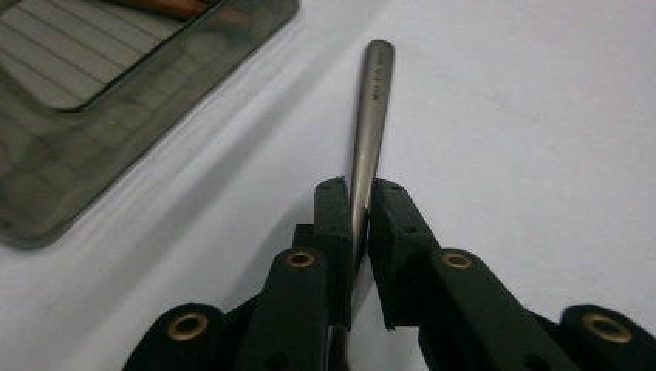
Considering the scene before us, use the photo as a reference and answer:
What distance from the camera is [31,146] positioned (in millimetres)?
84

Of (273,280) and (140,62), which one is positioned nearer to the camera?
(273,280)

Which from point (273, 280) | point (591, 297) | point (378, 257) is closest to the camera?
point (273, 280)

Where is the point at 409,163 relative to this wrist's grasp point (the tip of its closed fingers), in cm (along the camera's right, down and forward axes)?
(2.1, -1.6, 1.5)

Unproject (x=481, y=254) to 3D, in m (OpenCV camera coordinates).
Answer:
(0.052, 0.023, 0.114)

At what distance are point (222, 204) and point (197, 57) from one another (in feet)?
0.173

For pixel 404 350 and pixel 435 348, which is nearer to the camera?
pixel 435 348

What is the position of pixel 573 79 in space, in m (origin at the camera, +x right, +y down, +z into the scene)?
(0.112, -0.048, 0.152)

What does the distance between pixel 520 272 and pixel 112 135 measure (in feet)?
0.455

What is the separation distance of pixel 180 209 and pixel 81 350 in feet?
0.158

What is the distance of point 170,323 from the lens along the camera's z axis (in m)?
0.056

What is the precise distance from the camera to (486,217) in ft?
0.394

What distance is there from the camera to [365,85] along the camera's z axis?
139 millimetres

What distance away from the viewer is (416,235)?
7.4cm

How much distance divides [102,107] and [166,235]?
0.044 m

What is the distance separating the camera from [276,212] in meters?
0.117

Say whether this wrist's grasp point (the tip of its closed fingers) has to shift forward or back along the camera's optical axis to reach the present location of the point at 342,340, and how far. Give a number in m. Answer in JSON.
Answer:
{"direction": "back", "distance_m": 0.019}

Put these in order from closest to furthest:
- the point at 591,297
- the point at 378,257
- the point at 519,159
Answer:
the point at 378,257
the point at 591,297
the point at 519,159

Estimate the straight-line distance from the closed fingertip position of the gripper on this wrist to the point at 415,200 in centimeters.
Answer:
2.3

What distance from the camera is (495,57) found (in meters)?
0.156

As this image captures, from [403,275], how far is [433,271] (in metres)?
0.010

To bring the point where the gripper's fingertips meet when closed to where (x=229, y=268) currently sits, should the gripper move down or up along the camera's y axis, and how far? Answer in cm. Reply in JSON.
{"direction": "down", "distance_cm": 1.9}

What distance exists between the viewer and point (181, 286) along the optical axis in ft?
0.342

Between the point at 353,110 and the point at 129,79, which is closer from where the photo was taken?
the point at 129,79

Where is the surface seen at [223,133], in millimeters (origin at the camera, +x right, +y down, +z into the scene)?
(-41, -20, 130)

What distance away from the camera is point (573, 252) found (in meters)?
0.116

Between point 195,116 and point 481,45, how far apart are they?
134 millimetres
